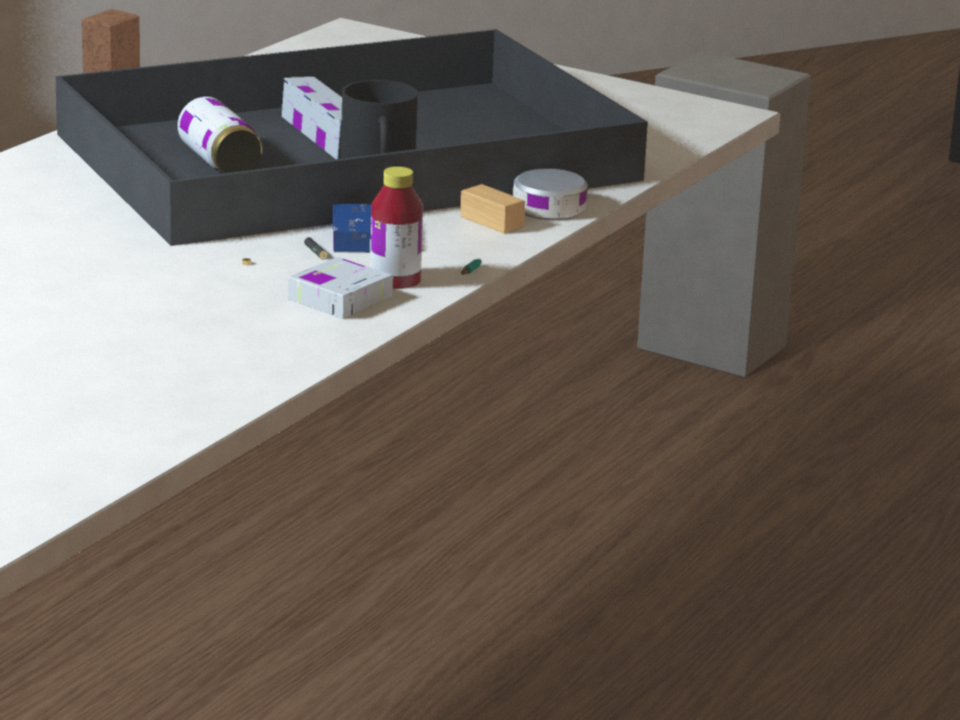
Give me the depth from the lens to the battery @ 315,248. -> 2.86m
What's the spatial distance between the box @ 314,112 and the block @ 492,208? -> 0.35m
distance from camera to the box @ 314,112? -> 3.19m
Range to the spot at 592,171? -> 3.09m
